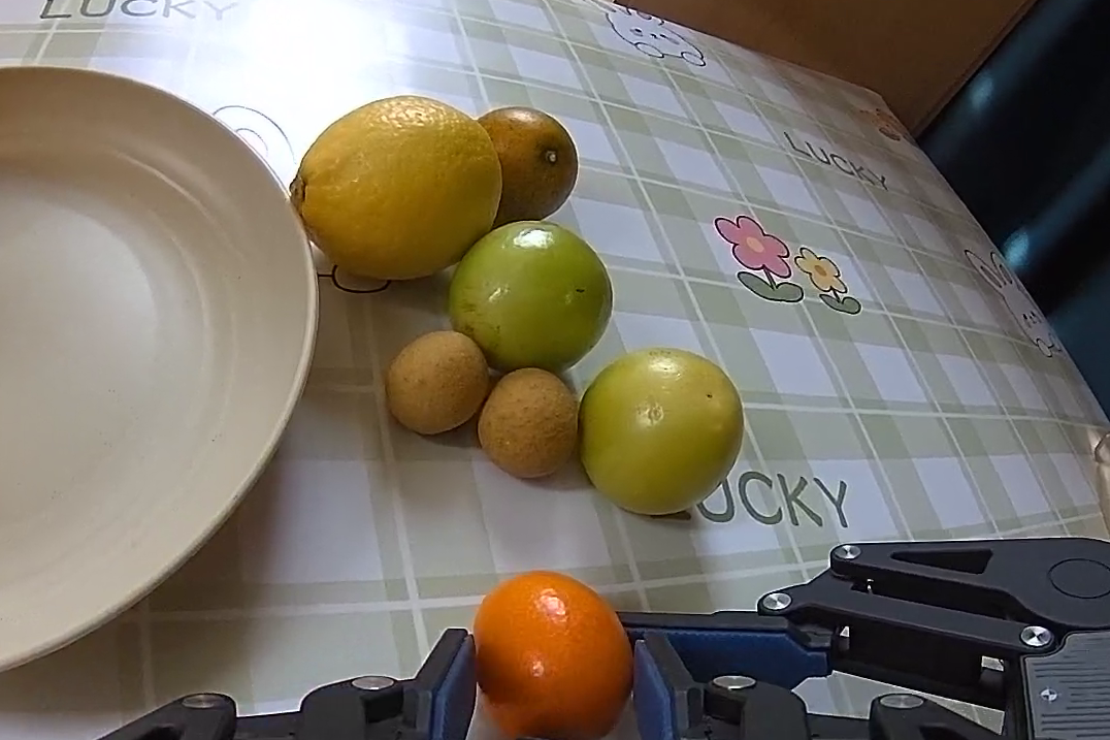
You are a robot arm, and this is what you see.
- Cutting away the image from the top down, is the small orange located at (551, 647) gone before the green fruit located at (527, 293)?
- No
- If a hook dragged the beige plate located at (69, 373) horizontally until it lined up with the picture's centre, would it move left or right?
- Right
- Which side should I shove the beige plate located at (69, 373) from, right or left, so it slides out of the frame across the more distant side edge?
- Left
